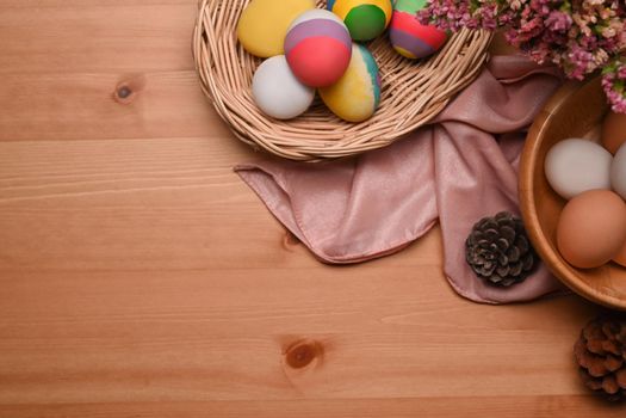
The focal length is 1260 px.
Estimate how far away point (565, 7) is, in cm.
80.7
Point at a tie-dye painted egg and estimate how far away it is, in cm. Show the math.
Position in the image: (355, 88)
Edge pixels: (344, 118), (369, 51)
Apparent size = √((369 - 344)² + (118 - 51)²) = 72 px
Physical size ≈ 5.4 cm
Depth = focal length · physical size / apparent size = 1260 · 5.4 / 72 = 94.5 cm
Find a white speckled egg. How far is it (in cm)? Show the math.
Position in the image: (577, 167)
Edge pixels: (545, 170), (609, 165)
Apparent size = √((609 - 545)² + (170 - 165)²) = 64 px
Physical size ≈ 4.8 cm
Depth = focal length · physical size / apparent size = 1260 · 4.8 / 64 = 94.5 cm
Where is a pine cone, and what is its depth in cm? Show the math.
Position in the image: (500, 250)
Edge pixels: (482, 219), (519, 282)
Apparent size = √((519 - 482)² + (282 - 219)²) = 73 px
Physical size ≈ 5.6 cm
Depth = focal length · physical size / apparent size = 1260 · 5.6 / 73 = 96.7 cm
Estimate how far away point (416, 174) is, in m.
1.012
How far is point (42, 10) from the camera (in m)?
1.054
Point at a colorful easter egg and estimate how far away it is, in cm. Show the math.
Position in the image: (318, 48)
Edge pixels: (316, 10), (320, 86)
Apparent size = √((320 - 316)² + (86 - 10)²) = 76 px
Physical size ≈ 5.7 cm
Depth = focal length · physical size / apparent size = 1260 · 5.7 / 76 = 94.5 cm
